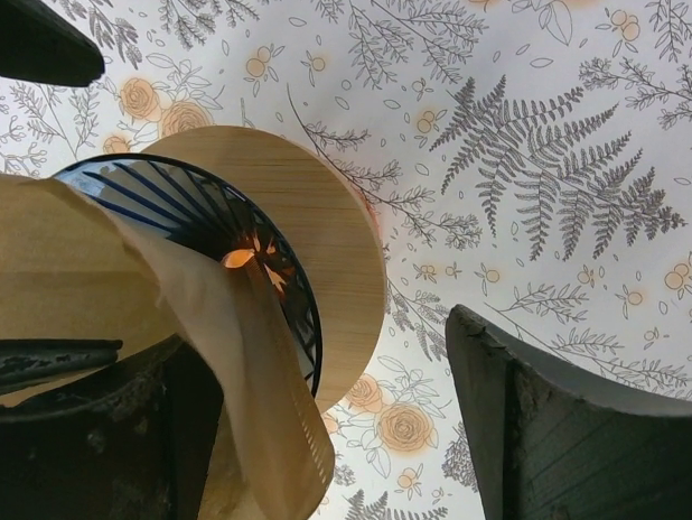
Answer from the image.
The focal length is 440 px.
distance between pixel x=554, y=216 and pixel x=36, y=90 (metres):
0.371
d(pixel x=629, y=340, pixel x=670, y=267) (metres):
0.051
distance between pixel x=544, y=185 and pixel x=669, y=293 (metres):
0.103
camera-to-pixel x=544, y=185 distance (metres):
0.272
